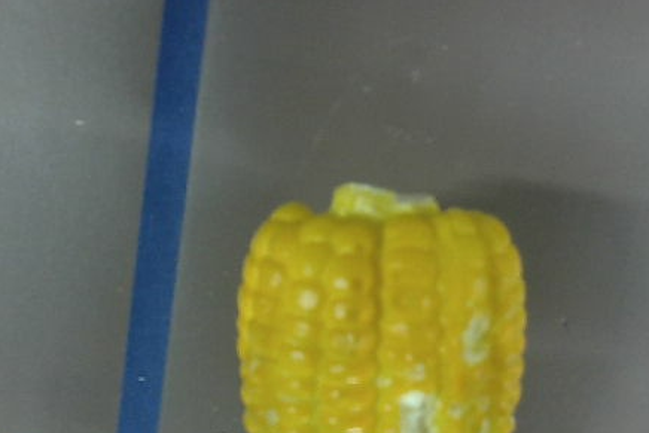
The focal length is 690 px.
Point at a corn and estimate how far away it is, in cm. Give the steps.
Location: (383, 317)
Opposite edges: (243, 388), (518, 388)
Span in the image = 518 - 243 = 275 px
Actual span ~ 4.6 cm
Distance from the camera = focal length * actual span / span in the image = 690 * 4.6 / 275 = 11.5 cm
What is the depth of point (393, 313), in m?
0.11
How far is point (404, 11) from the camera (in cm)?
15.7
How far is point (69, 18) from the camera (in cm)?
15.9
